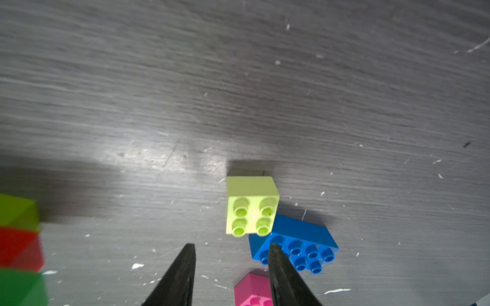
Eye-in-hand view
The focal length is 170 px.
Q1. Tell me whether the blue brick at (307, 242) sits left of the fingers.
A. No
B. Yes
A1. A. No

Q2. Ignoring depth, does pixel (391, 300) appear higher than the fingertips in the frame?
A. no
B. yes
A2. A. no

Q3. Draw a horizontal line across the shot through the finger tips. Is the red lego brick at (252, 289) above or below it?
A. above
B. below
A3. B. below

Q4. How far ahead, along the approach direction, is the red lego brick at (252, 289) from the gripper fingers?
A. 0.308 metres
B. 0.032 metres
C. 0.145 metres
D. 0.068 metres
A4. B. 0.032 metres

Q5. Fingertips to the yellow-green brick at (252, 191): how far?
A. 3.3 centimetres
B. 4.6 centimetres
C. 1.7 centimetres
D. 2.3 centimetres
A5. A. 3.3 centimetres

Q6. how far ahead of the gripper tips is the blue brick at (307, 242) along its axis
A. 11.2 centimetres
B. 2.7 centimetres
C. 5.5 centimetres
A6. B. 2.7 centimetres

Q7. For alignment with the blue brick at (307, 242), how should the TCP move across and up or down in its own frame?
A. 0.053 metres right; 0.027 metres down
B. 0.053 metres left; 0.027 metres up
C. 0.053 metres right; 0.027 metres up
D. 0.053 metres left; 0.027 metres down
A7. A. 0.053 metres right; 0.027 metres down

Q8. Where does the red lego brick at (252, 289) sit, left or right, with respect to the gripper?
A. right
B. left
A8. A. right

